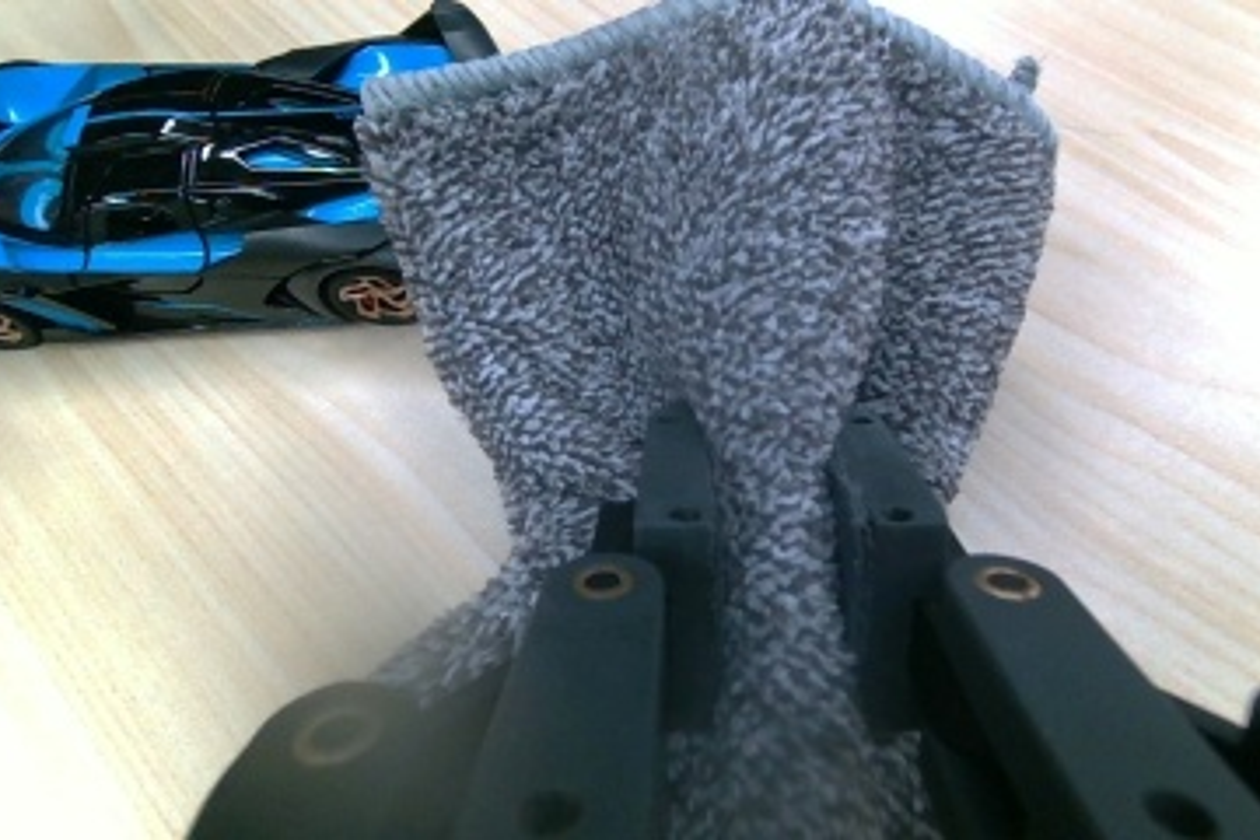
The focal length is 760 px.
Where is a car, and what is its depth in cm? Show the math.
Pixel: (162, 166)
Endpoints: (215, 64), (231, 323)
Size in the image = √((231 - 215)² + (323 - 64)²) = 259 px
Real size ≈ 5.7 cm
Depth = focal length × real size / size in the image = 760 × 5.7 / 259 = 16.7 cm
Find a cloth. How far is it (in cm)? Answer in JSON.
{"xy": [705, 225], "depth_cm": 9.2}
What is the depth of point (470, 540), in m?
0.155
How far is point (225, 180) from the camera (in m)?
0.157
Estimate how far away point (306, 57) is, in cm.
17.5
